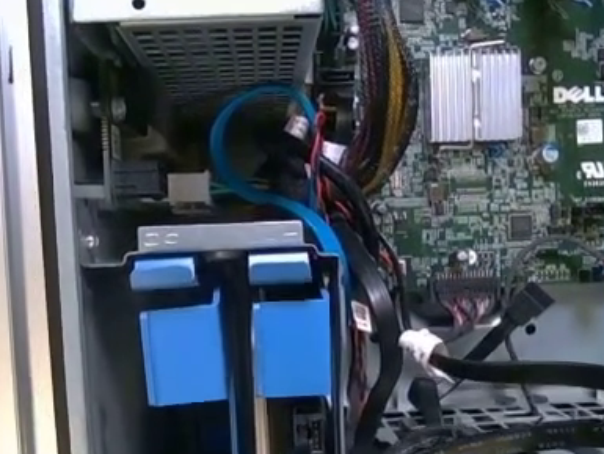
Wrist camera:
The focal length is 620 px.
Is the spot at pixel <63, 66> nearer the camera than the spot at pixel <217, 195> is? (yes/no)
Answer: yes
Of the spot at pixel <601, 80> and the spot at pixel <127, 252>, is the latter farther from the camera? (yes/no)
Answer: no
Which sits further from the lens, the spot at pixel <267, 264> or the spot at pixel <447, 194>?
Answer: the spot at pixel <447, 194>
Give me the range from the camera to the spot at pixel <22, 349>.
Answer: about 31.1 cm
